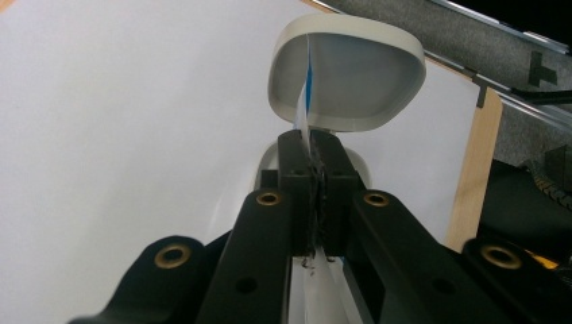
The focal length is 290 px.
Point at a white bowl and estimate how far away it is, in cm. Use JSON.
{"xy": [347, 81], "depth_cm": 15.3}
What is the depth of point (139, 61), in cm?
30.4
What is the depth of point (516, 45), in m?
1.304
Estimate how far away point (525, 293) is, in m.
0.054
